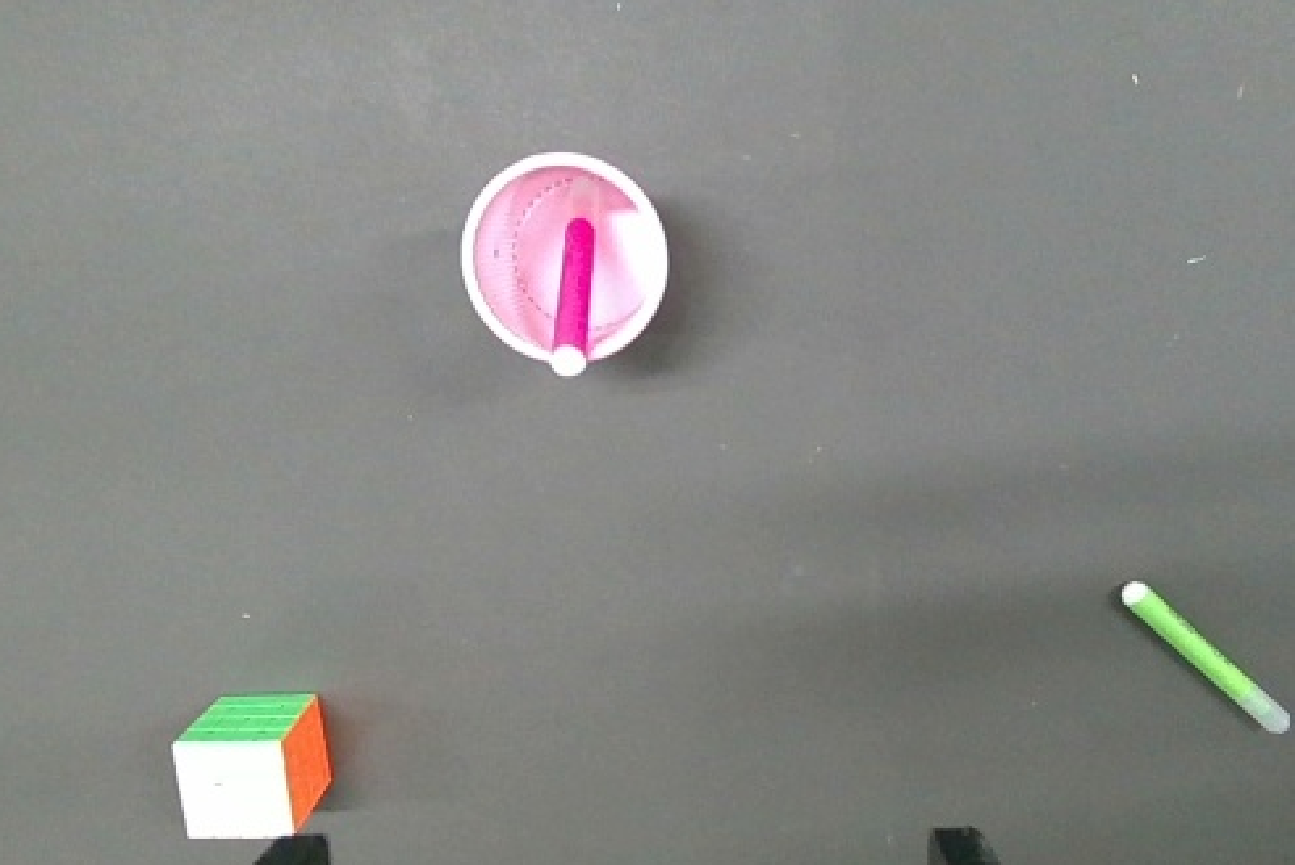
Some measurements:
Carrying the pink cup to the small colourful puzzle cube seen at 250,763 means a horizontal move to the left in the frame.
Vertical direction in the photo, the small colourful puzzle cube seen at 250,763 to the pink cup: up.
